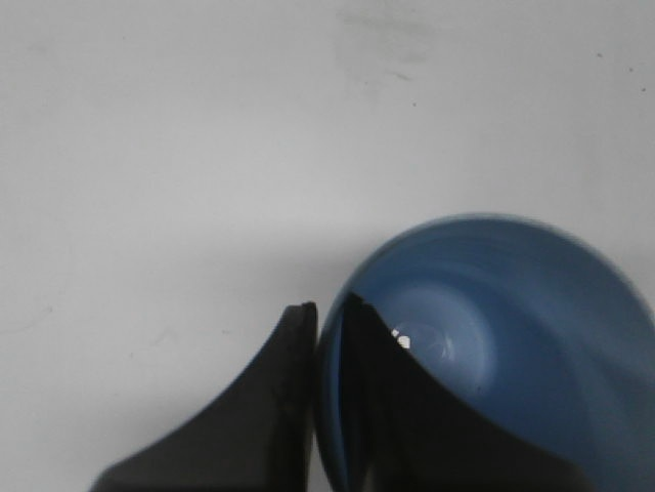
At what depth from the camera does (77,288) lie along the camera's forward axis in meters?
0.184

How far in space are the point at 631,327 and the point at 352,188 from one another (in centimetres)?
10.5

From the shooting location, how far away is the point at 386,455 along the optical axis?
0.066 meters

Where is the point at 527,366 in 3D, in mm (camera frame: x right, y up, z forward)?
(68, -49, 173)

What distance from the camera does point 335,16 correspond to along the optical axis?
0.198 m

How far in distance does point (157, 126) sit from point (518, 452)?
0.169m

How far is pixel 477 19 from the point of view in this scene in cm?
19.8

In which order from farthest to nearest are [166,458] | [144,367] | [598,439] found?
[144,367] > [598,439] > [166,458]

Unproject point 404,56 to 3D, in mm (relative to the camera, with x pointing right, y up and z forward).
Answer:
(30, 65, 196)

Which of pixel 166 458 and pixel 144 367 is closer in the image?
pixel 166 458

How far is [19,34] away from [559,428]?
24.0 centimetres

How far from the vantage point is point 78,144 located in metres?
0.191

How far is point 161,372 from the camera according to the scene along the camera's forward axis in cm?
18.0

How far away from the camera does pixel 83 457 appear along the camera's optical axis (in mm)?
176

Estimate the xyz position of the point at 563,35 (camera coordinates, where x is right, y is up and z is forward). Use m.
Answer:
(0.091, 0.073, 0.197)

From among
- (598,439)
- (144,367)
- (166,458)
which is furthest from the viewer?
(144,367)

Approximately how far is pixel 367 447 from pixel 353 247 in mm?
111

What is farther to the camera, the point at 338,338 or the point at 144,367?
the point at 144,367

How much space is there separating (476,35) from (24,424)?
0.720 ft

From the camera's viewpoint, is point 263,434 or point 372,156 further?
point 372,156

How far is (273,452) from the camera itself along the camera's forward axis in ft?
0.207

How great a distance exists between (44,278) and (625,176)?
0.715ft

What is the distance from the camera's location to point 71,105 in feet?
0.632
